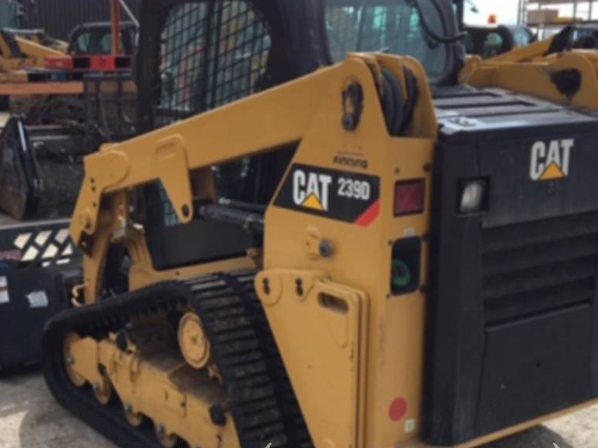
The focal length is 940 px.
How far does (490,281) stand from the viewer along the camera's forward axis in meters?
3.38

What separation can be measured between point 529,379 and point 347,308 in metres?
0.84

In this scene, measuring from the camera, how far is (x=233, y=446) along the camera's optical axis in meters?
3.70

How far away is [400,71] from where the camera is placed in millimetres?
3147

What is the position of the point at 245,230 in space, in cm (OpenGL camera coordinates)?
(-22, -3, -387)

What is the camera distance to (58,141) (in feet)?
33.8

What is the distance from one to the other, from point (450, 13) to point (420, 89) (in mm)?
1316

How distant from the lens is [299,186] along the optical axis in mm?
3411

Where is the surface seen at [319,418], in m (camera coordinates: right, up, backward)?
(0.07, -0.70, -3.39)

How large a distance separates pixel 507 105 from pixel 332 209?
3.22 ft

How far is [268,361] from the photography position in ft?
12.0

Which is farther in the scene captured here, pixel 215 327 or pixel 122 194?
pixel 122 194

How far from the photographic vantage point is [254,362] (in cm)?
361

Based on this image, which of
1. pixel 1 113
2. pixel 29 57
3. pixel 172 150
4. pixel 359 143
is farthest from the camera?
pixel 1 113

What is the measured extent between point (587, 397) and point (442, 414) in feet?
2.57

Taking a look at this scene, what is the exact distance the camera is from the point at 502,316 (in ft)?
11.3

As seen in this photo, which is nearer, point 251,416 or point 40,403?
point 251,416

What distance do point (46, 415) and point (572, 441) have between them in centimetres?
265

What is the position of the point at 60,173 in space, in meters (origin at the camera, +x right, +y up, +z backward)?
(-2.58, 0.55, -10.12)

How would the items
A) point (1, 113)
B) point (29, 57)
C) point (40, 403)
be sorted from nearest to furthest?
1. point (40, 403)
2. point (29, 57)
3. point (1, 113)

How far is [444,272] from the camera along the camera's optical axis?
10.7 ft

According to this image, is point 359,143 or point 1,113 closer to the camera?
point 359,143

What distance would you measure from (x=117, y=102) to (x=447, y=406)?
5.89 m
